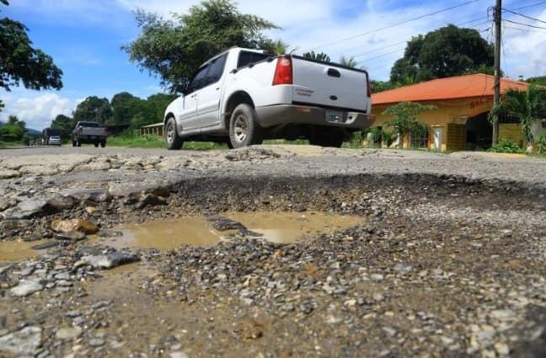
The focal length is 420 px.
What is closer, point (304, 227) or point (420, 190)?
point (304, 227)

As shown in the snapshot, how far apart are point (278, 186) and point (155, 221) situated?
1.27 meters

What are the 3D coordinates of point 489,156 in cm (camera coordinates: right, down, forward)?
(317, -33, 615)

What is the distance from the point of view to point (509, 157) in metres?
6.12

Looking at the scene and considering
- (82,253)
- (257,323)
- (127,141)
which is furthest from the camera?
(127,141)

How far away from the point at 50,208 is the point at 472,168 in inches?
163

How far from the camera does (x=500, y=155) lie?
6332 mm

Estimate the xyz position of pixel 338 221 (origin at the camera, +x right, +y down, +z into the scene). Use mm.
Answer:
(510, 336, 3287)

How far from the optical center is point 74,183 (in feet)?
13.6

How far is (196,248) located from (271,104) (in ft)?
11.6

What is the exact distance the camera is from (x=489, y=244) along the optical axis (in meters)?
2.38

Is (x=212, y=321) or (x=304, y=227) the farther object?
(x=304, y=227)

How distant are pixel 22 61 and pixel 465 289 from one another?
23.8 metres

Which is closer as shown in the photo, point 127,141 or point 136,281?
point 136,281

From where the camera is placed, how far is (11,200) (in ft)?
11.6

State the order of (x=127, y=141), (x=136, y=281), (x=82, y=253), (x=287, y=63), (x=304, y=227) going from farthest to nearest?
(x=127, y=141)
(x=287, y=63)
(x=304, y=227)
(x=82, y=253)
(x=136, y=281)

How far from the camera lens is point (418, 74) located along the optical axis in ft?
122

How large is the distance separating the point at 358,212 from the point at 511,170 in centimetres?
202

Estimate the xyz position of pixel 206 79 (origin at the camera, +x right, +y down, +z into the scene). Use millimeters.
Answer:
(-1188, -1763, 7457)

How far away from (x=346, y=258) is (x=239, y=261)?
59 centimetres

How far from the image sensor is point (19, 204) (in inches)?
136

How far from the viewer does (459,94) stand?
1831cm

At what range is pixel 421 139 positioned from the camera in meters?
20.2
